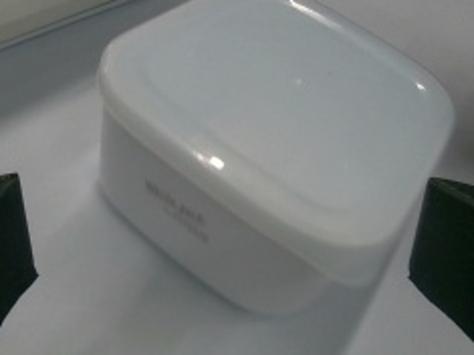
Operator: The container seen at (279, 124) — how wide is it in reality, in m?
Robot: My estimate is 0.108 m.
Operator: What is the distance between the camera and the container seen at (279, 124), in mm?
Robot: Looks like 142 mm.
